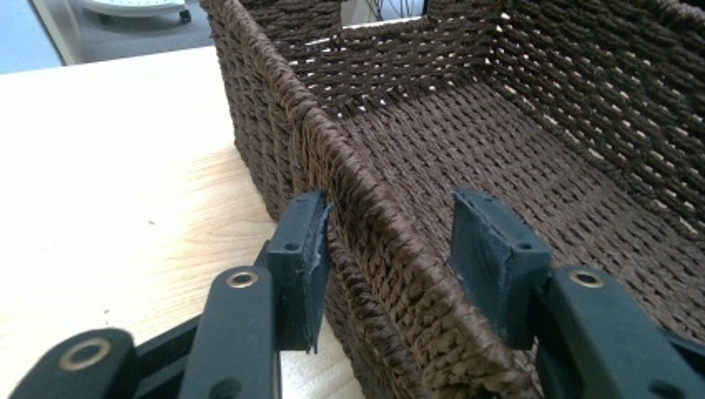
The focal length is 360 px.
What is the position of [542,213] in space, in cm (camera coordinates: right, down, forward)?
(12.5, 1.0, 23.4)

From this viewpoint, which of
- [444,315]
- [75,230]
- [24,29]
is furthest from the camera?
[24,29]

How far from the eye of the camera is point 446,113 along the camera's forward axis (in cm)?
29.4

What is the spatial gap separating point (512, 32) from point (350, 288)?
28.7 centimetres

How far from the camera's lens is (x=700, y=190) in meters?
0.218

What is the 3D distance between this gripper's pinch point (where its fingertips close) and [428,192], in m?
0.132

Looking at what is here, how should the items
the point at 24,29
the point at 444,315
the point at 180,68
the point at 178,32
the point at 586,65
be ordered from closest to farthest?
the point at 444,315 → the point at 586,65 → the point at 180,68 → the point at 24,29 → the point at 178,32

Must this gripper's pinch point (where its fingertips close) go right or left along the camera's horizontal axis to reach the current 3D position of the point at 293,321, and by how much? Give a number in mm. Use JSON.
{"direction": "left", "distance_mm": 23}

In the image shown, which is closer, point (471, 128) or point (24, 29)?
point (471, 128)

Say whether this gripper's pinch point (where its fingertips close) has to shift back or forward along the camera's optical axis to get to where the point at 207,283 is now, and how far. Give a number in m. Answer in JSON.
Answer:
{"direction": "forward", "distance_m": 0.082}

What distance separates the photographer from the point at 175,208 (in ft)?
0.744

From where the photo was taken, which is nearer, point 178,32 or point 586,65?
point 586,65

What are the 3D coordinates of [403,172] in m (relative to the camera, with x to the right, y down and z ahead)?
(0.036, -0.018, 0.247)

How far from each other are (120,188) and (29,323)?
9.0cm

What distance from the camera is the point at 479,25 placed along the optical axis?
0.300 meters

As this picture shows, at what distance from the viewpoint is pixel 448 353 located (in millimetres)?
69

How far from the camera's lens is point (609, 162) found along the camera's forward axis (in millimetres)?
257

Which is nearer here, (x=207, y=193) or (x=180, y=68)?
(x=207, y=193)

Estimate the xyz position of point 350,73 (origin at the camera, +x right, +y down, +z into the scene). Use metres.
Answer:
(-0.001, -0.093, 0.267)

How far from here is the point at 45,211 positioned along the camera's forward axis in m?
0.215

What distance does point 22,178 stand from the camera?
230 mm

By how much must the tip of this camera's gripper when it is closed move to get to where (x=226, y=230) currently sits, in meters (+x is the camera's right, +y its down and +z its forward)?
(-0.087, 0.013, 0.107)

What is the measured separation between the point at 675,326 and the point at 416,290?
198mm

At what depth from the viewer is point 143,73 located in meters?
0.326

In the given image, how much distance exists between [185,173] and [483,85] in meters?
0.261

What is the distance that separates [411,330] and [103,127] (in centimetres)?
28.9

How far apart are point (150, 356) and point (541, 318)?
0.073m
